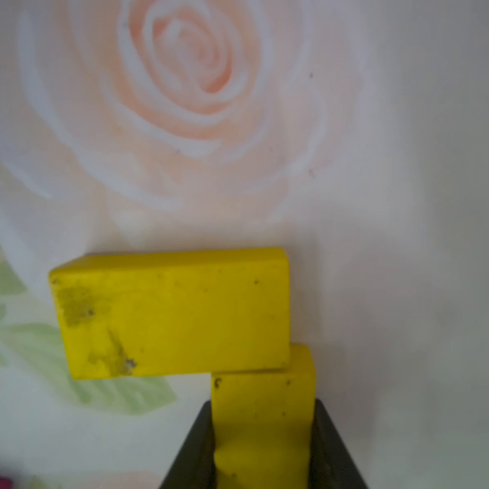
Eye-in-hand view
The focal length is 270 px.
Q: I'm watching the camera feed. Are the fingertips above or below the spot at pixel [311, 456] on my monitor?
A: above
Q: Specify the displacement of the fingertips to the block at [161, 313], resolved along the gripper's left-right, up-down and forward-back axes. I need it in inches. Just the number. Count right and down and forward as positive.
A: -1.1, -1.7, -0.2
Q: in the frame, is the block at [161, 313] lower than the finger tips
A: no
